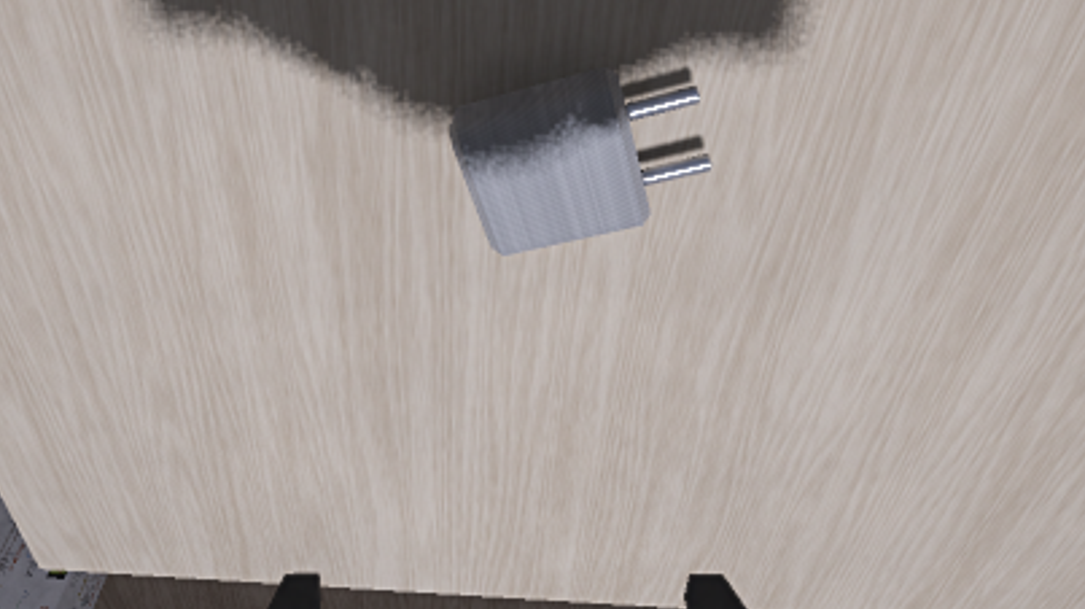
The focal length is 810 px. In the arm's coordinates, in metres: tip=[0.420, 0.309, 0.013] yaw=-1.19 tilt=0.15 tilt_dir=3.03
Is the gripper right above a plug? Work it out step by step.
Plug: at (561, 160)
Where the gripper would land: (502, 148)
Error right in the picture ≈ 0.014 m
Error up in the picture ≈ -0.002 m
Picture right, in the arm's axes = (cos(yaw), sin(yaw)) = (cos(-1.19), sin(-1.19)) = (0.372, -0.928)
Picture up, in the arm's axes = (-sin(yaw), cos(yaw)) = (0.928, 0.372)
Move = error right · picture right + error up · picture up = 0.014 · (0.372, -0.928) + (-0.002) · (0.928, 0.372) = (0.003, -0.014) m
Goal = tip + move = (0.420, 0.309) + (0.003, -0.014) = (0.423, 0.295) m
Distance to move = √(0.003² + (-0.014)²) = 0.014 m
Lined up (within 0.02 m)? 0.014 < 0.02, so yes
